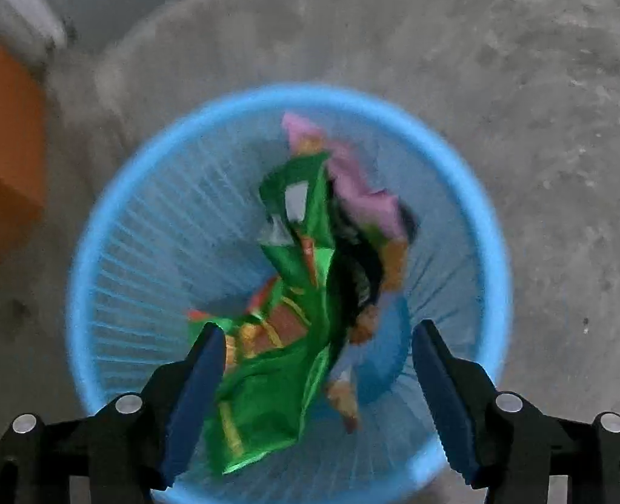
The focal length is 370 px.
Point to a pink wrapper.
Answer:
(359, 180)

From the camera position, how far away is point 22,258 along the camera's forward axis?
51.4 cm

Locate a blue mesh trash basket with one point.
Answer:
[111,265]

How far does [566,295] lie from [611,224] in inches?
4.81

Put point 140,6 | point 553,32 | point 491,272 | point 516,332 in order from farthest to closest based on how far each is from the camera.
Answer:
point 140,6 → point 553,32 → point 516,332 → point 491,272

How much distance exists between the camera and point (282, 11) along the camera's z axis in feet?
1.874

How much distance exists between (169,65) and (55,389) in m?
0.574

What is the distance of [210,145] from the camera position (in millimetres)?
250

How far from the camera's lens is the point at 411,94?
1.481ft

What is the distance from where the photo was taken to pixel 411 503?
11.98 inches

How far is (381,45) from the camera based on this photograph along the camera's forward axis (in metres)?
0.494

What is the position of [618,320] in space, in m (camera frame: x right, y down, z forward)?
(0.348, 0.082, 0.307)

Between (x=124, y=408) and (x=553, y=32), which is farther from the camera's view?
(x=553, y=32)

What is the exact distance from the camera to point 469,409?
0.071 m

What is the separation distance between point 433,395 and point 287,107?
201mm

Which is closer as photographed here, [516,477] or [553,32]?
[516,477]

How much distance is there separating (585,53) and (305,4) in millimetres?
506

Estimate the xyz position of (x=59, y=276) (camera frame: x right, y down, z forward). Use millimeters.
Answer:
(-389, 41, 480)

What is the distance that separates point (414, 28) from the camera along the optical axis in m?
0.497
